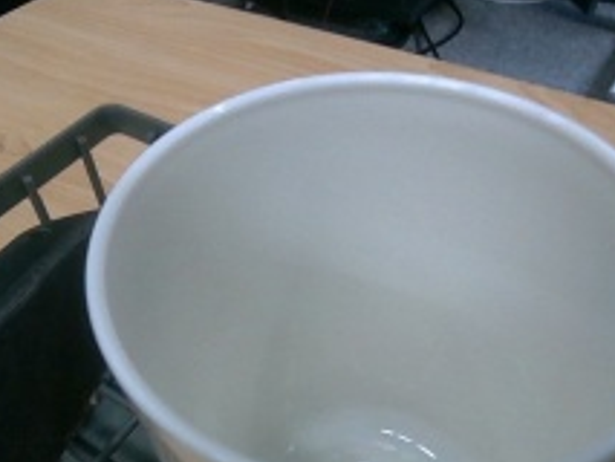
Question: Determine whether the spot at pixel [151, 24] is positioned at a distance of less than 30 inches from the camera. Answer yes or no.
Answer: yes

Question: how far is it the spot at pixel [47, 275] to the spot at pixel [38, 356]
[inches]
Answer: 0.4 inches

Question: How far is the spot at pixel [151, 24] away from the spot at pixel [128, 76]? [inches]
Answer: 2.9 inches

Question: Which is the closer of the two, the spot at pixel [82, 88] or the spot at pixel [454, 41]?
Answer: the spot at pixel [82, 88]

